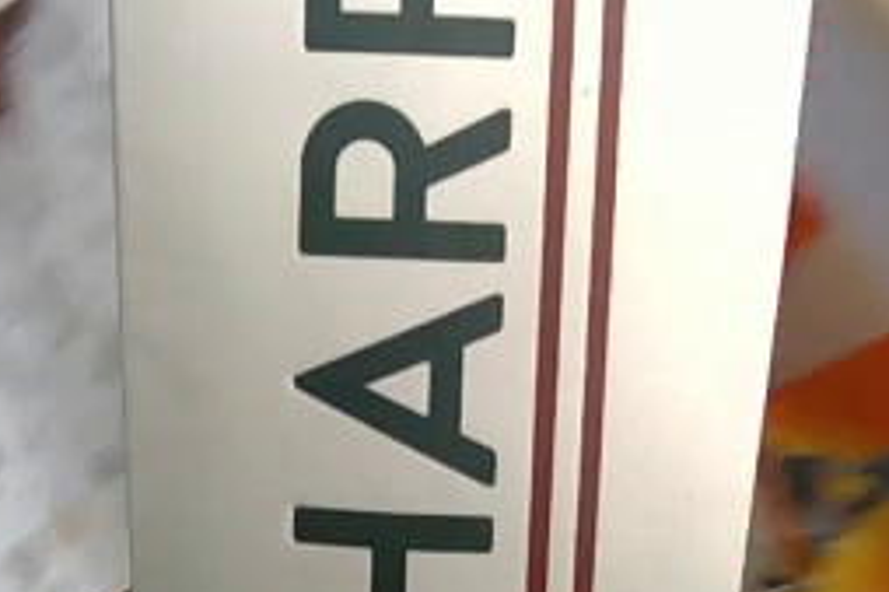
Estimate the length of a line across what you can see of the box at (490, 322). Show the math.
True size ≈ 5.1 cm
Edge pixels: (124, 322), (778, 322)
Size in the image = 778 - 124 = 654 px
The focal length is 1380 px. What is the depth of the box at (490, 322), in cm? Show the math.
Distance = focal length × true size / size in the image = 1380 × 5.1 / 654 = 10.8 cm
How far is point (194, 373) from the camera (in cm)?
10.8
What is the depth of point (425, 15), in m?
0.10
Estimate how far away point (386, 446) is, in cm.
10.8
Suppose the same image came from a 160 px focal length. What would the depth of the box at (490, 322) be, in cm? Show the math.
Distance = focal length × true size / size in the image = 160 × 5.1 / 654 = 1.2 cm
